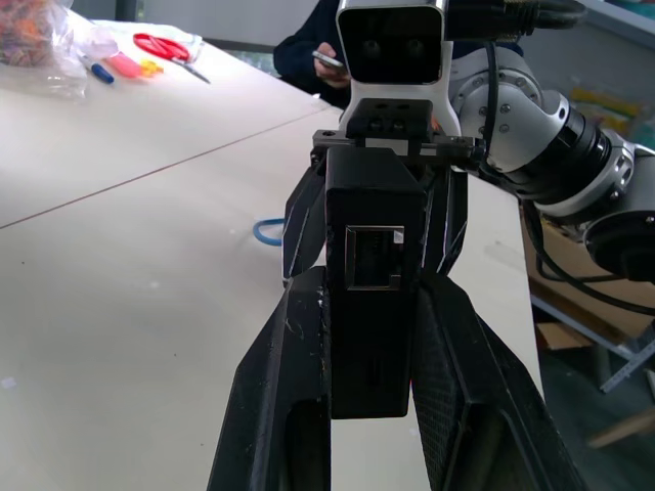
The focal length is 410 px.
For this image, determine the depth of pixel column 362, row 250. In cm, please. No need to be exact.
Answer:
approximately 8 centimetres
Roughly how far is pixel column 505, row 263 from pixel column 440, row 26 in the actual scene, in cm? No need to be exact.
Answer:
approximately 37 centimetres
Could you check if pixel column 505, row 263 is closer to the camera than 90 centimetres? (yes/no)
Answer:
yes
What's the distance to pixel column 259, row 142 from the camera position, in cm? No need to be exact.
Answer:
approximately 48 centimetres
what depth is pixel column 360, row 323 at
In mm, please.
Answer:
approximately 87 millimetres
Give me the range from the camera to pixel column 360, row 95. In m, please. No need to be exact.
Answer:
approximately 0.17 metres
